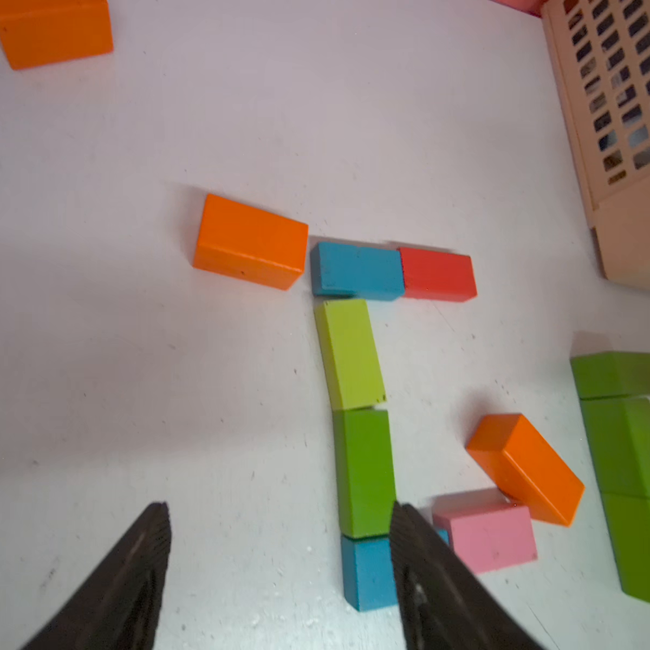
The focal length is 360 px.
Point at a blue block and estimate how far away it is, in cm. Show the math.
Pixel: (352, 272)
Edges: (356, 297), (359, 246)
Span in the image = sqrt((359 - 356)**2 + (297 - 246)**2) = 51 px
Physical span ~ 3.2 cm
Depth = focal length * physical span / span in the image = 360 * 3.2 / 51 = 22.6 cm
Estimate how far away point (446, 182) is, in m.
0.30
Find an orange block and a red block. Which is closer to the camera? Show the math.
Orange block: at (507, 448), depth ~ 21.4 cm
Red block: at (439, 274), depth ~ 24.8 cm
Comparison: 21.4 < 24.8
Closer: orange block
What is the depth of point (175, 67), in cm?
24.5
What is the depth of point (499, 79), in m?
0.36
